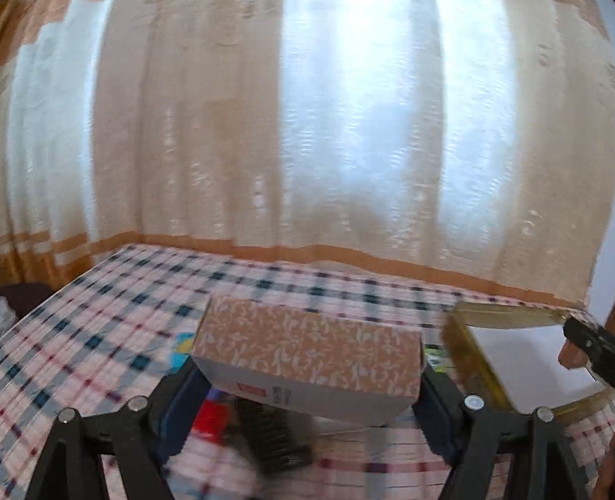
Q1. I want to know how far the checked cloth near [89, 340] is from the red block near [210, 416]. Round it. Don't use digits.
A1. Twenty-one centimetres

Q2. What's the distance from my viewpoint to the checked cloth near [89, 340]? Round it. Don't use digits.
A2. Twenty-five centimetres

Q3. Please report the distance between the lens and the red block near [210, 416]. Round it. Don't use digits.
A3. Eighteen centimetres

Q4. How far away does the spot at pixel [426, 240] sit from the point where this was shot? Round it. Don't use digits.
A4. Forty-five centimetres

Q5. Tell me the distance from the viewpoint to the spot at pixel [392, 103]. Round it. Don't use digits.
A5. Thirty-eight centimetres

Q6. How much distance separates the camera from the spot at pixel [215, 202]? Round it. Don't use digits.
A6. Forty-eight centimetres

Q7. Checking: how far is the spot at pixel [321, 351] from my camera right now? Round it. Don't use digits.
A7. Eight centimetres

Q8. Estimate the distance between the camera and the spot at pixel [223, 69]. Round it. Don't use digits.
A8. Thirty-eight centimetres

